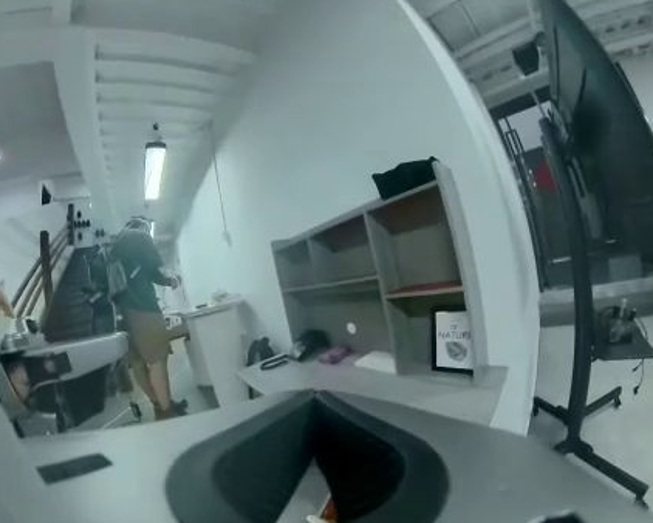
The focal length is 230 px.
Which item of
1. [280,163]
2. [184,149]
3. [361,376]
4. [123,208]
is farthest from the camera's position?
[123,208]

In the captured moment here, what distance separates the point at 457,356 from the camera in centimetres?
62.4

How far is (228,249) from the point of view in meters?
1.971

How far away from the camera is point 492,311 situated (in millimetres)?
586

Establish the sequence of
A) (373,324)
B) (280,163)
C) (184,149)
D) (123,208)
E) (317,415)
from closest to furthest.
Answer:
(317,415) < (373,324) < (280,163) < (184,149) < (123,208)

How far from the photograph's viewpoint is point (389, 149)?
0.752 meters

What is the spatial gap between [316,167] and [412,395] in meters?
0.960

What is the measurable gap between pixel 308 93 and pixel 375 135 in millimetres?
480

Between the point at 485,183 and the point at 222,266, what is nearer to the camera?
the point at 485,183

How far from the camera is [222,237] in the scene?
204.2 centimetres

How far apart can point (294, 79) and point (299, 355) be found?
1392 millimetres

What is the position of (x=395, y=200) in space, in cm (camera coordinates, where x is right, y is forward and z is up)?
(19.6, 64.0, 17.5)

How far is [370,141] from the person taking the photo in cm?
79.8

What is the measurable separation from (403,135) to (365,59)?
37.7 centimetres

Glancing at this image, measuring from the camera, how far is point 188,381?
206.2 cm

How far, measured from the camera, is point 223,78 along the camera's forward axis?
5.193ft

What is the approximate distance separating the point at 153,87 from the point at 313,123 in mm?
1620

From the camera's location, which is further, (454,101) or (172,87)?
(172,87)

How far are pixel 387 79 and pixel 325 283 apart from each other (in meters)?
0.798

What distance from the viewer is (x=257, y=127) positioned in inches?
53.39

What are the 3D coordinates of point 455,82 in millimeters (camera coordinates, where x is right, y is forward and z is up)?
(482, 686, 667)

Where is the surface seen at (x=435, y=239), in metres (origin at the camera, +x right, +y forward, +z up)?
(0.340, 0.689, 0.072)

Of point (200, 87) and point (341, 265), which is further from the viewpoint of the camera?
point (200, 87)
